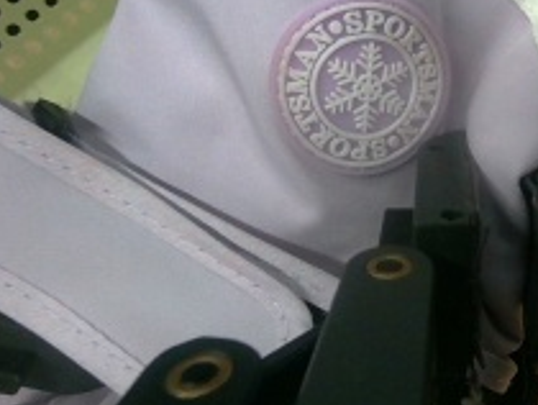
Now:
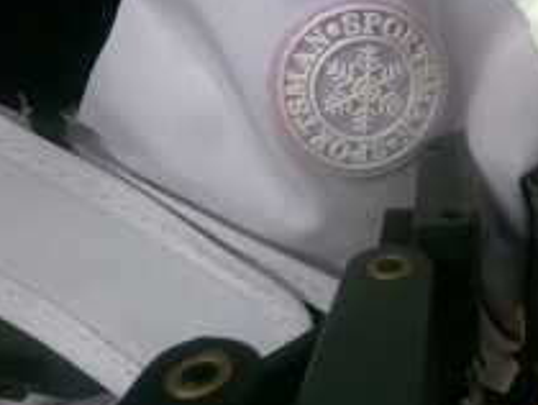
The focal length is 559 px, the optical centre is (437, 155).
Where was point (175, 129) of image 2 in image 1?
moved
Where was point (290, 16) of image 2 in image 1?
moved
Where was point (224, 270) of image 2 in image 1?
moved
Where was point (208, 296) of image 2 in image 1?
moved
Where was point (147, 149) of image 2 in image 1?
moved
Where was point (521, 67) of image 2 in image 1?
moved
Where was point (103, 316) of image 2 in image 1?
moved
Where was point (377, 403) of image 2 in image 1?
on the gripper
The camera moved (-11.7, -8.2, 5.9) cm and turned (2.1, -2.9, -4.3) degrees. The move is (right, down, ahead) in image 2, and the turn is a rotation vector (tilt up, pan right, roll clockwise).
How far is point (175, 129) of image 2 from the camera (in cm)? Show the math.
Match in image 1: it moved, so can't triangulate
Estimated depth ≈ 10.1 cm
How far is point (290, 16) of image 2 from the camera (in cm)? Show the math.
Match in image 1: it moved, so can't triangulate
Estimated depth ≈ 9.2 cm
